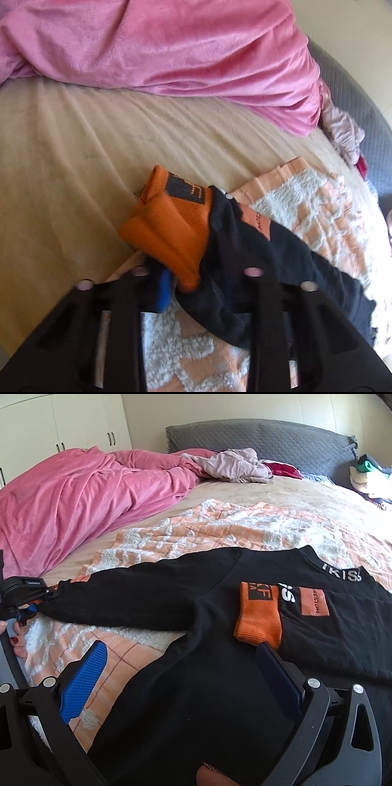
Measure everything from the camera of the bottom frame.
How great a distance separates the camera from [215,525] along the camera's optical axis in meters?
0.376

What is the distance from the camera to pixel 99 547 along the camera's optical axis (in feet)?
1.417

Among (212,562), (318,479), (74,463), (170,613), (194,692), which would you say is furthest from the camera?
(318,479)

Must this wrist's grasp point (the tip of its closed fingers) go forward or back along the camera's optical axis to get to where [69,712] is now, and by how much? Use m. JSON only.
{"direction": "back", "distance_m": 0.075}

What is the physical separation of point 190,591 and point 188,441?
2.210 meters

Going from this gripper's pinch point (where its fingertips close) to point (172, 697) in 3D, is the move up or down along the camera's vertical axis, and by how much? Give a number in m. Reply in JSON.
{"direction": "down", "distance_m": 0.052}

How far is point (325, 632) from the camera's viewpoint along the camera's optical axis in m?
0.175

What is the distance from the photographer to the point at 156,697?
0.452 ft

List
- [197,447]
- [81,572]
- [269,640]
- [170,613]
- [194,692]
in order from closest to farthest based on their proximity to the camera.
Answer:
1. [194,692]
2. [269,640]
3. [170,613]
4. [81,572]
5. [197,447]

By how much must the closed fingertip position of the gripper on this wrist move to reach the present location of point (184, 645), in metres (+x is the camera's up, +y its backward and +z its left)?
(-0.016, -0.046, 0.002)

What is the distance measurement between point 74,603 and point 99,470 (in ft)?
1.551

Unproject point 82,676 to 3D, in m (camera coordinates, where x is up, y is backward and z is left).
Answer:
(-0.044, -0.073, 0.056)

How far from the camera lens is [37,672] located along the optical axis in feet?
0.538

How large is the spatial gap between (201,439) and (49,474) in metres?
1.887

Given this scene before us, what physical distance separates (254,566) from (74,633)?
27.7 centimetres

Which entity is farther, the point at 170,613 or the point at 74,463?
the point at 74,463

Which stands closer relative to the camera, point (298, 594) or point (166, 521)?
point (298, 594)

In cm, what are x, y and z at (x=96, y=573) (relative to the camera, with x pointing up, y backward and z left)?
(3.3, -31.6, 19.0)

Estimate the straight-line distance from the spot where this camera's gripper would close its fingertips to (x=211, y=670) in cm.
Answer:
5.1

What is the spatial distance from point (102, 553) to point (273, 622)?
34.7 centimetres

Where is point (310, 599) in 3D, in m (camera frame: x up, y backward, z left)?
(-0.012, -0.214, -0.154)

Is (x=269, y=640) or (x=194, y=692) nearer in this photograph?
(x=194, y=692)

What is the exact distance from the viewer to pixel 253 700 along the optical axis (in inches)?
5.17

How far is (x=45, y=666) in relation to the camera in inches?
6.80

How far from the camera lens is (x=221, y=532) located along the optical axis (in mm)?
375

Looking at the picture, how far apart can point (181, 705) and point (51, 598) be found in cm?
29.0

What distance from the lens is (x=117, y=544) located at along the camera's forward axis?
1.306 feet
